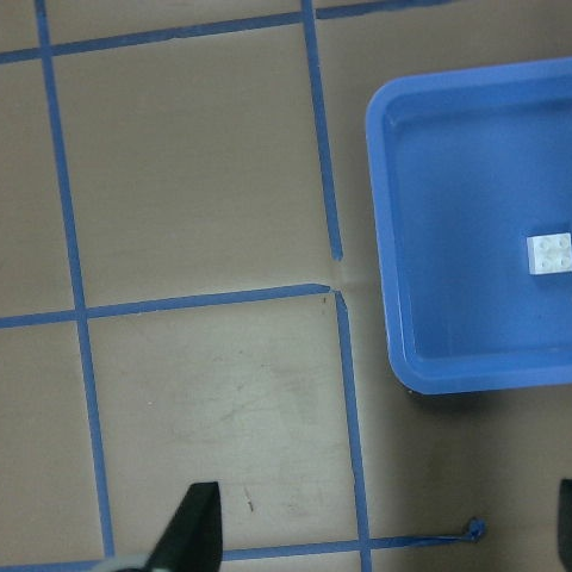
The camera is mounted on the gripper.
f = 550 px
> what is distance of the blue tray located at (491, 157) to the camera
Give it in cm.
Approximately 48.9 centimeters
> The blue tray, relative to the gripper: left side or right side?
Right
